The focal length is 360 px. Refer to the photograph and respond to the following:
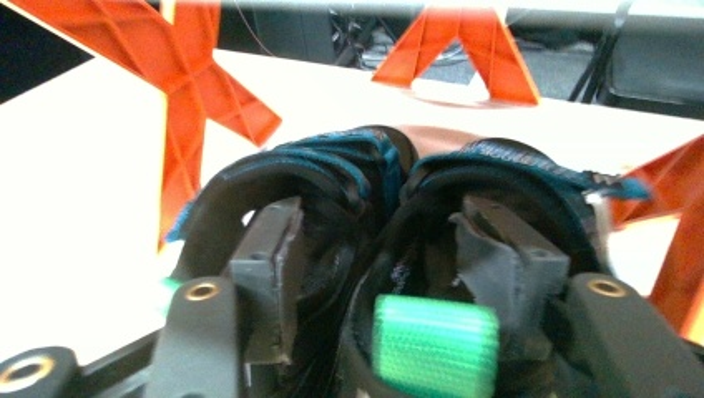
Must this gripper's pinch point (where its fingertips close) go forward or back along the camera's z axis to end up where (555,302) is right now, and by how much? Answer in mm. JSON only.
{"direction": "back", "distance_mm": 43}

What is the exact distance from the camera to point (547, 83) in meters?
1.594

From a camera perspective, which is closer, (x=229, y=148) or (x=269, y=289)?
(x=269, y=289)

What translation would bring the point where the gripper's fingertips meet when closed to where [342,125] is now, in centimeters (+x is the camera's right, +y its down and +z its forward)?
(-1.5, -6.4, 16.9)

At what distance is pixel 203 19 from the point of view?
18.5 centimetres

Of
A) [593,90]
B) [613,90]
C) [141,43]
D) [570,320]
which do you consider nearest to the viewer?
[570,320]

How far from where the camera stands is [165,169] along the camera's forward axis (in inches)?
7.41

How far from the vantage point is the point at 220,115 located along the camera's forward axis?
0.220m

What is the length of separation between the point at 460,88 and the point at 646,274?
191mm

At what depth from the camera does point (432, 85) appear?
31.5 cm

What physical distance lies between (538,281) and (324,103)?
260mm

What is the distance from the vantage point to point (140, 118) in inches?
12.83

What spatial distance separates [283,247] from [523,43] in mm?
2144

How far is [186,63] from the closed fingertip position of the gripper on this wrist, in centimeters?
14.2

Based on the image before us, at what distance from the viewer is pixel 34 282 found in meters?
0.206

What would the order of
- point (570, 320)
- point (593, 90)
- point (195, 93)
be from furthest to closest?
point (593, 90) → point (195, 93) → point (570, 320)

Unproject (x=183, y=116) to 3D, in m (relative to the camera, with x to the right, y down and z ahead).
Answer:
(-0.090, -0.044, 0.193)

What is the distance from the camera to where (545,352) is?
7.5 centimetres

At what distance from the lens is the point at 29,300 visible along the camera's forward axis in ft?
0.650

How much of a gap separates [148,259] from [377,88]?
0.724 ft

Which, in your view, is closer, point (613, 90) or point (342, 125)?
point (342, 125)

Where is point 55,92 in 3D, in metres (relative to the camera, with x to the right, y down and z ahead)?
(-0.307, -0.111, 0.372)

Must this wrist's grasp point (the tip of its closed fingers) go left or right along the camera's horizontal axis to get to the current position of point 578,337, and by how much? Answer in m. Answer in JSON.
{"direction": "right", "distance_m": 0.030}

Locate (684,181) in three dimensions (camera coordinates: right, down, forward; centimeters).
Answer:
(13.4, -0.7, 14.4)

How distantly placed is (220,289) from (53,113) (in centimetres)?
39.1

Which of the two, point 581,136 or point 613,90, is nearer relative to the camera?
point 581,136

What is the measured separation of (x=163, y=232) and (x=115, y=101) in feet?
0.759
